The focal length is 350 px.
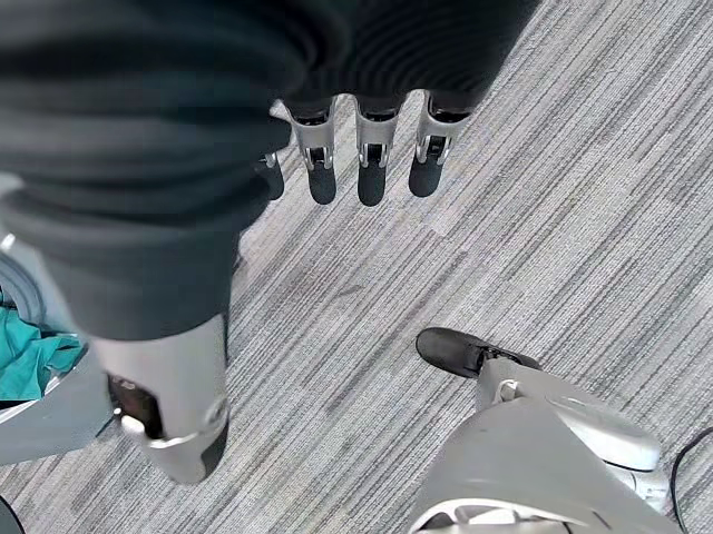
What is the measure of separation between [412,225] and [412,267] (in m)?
0.075

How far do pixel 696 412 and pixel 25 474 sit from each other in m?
1.379

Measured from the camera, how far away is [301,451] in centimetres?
61.7

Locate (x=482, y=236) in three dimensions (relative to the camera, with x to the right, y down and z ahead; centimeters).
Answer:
(23.5, -7.8, 57.7)

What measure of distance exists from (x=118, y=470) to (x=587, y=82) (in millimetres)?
1135

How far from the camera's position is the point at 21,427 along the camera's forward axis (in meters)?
0.551

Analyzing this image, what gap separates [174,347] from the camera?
2.66 inches

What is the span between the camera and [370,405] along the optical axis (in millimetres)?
591

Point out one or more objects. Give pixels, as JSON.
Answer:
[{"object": "teal laundry", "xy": [35, 355]}]

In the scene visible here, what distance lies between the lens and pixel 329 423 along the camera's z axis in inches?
23.96

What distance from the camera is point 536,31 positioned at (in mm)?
599

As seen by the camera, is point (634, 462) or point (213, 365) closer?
point (213, 365)

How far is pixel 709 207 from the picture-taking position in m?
0.506

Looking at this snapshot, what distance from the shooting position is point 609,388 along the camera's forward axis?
516mm

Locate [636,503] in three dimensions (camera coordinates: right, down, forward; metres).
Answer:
(0.093, 0.069, 0.109)

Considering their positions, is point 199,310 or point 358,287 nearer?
point 199,310

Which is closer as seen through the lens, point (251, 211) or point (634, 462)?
point (251, 211)
